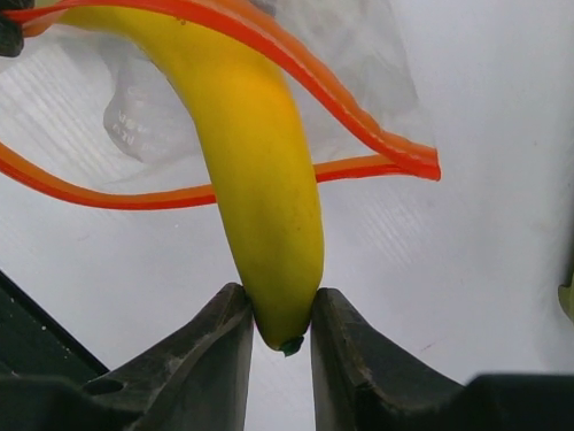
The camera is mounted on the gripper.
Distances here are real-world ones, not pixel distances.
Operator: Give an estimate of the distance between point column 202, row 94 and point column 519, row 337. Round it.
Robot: The distance is about 43 centimetres.
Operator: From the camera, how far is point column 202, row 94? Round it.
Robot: About 14 centimetres from the camera.
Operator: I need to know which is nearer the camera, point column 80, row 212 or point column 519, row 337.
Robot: Point column 80, row 212, I think.
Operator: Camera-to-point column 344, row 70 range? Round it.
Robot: Around 36 centimetres.
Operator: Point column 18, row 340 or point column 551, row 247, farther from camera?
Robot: My answer is point column 551, row 247.
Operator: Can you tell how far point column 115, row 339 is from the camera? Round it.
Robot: 39 centimetres, roughly.
